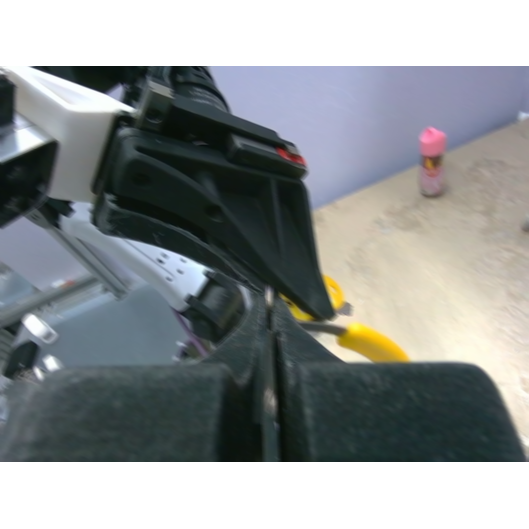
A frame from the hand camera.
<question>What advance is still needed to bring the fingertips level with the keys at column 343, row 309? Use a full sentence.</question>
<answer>Depth-wise, along the approach, the keys at column 343, row 309 lie in front of the fingers by 1.6cm.</answer>
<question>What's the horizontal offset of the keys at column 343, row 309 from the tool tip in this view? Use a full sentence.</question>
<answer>Seen from the wrist camera, the keys at column 343, row 309 are offset from the fingertips by 4.3cm to the right.</answer>
